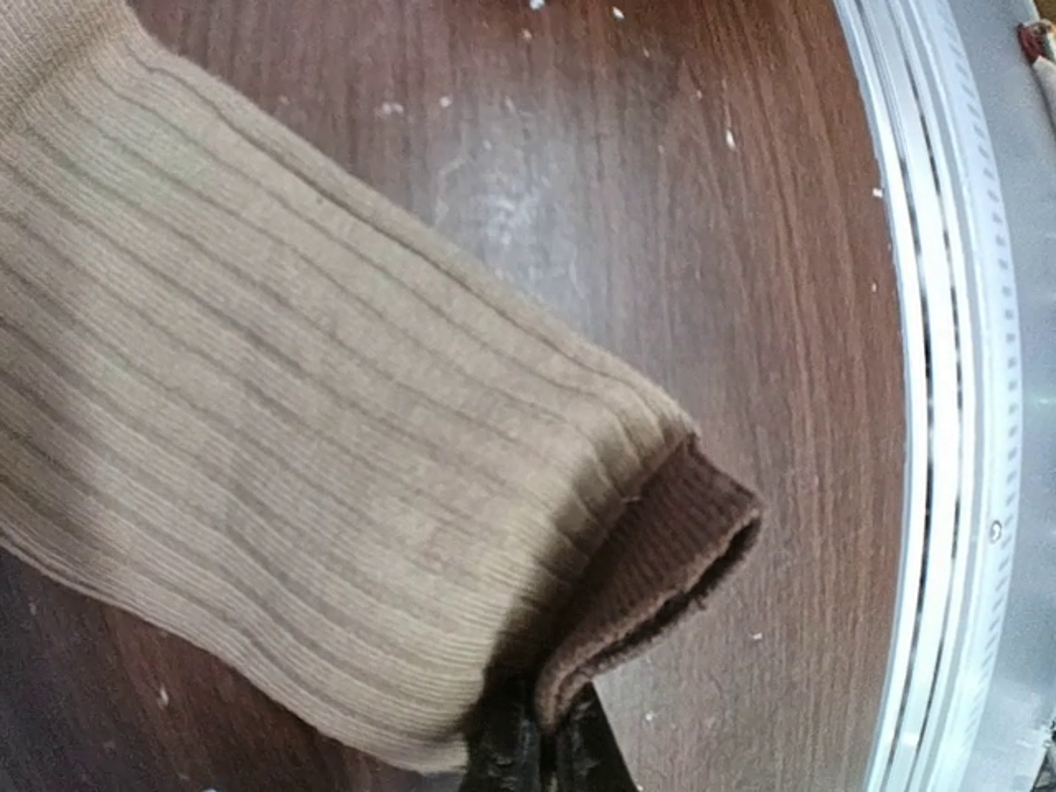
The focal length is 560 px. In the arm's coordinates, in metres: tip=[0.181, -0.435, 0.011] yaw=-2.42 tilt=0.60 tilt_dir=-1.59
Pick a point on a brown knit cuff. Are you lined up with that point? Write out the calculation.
Brown knit cuff: at (677, 543)
Where the gripper would land if it went straight down: (536, 688)
Offset right in the picture: about 0.012 m
Offset up in the picture: about 0.033 m
Picture right, in the arm's axes = (cos(yaw), sin(yaw)) = (cos(-2.42), sin(-2.42)) = (-0.751, -0.661)
Picture up, in the arm's axes = (-sin(yaw), cos(yaw)) = (0.661, -0.751)
Move = offset right * picture right + offset up * picture up = 0.012 * (-0.751, -0.661) + 0.033 * (0.661, -0.751) = (0.013, -0.033) m
New position = tip + move = (0.181, -0.435) + (0.013, -0.033) = (0.194, -0.468) m
Length of the move = sqrt(0.013^2 + (-0.033)^2) = 0.035 m
Lined up (within 0.02 m)? 0.035 >= 0.02, so no
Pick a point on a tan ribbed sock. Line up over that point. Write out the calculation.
Tan ribbed sock: at (294, 438)
Where the gripper would land if it went straight down: (536, 688)
Offset right in the picture: about -0.041 m
Offset up in the picture: about 0.049 m
Picture right, in the arm's axes = (cos(yaw), sin(yaw)) = (cos(-2.42), sin(-2.42)) = (-0.751, -0.661)
Picture up, in the arm's axes = (-sin(yaw), cos(yaw)) = (0.661, -0.751)
Move = offset right * picture right + offset up * picture up = -0.041 * (-0.751, -0.661) + 0.049 * (0.661, -0.751) = (0.063, -0.010) m
New position = tip + move = (0.181, -0.435) + (0.063, -0.010) = (0.244, -0.445) m
Length of the move = sqrt(0.063^2 + (-0.010)^2) = 0.064 m
Lined up before moving (within 0.02 m)? 0.064 >= 0.02, so no
